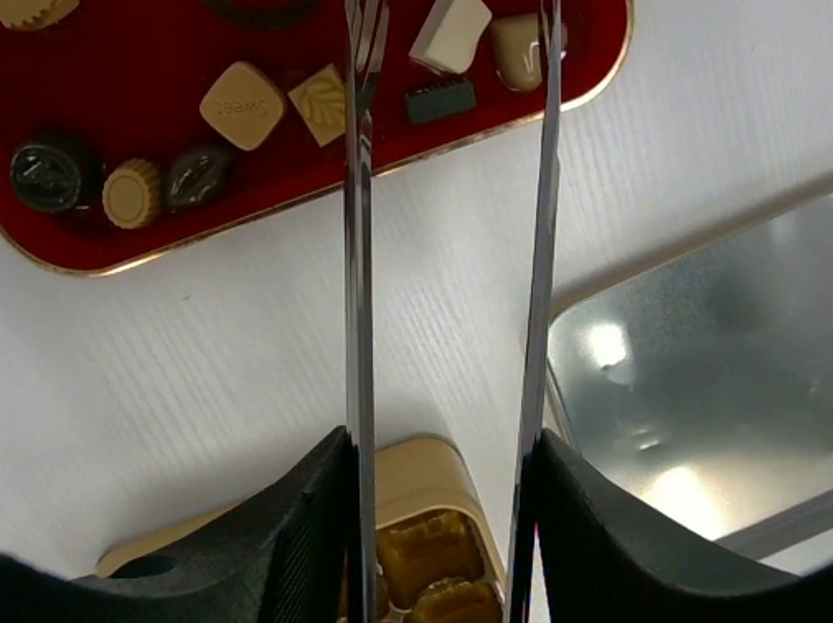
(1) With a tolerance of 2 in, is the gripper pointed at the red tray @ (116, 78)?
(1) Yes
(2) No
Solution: 2
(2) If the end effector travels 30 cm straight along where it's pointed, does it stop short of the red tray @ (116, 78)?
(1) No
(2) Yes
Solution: 1
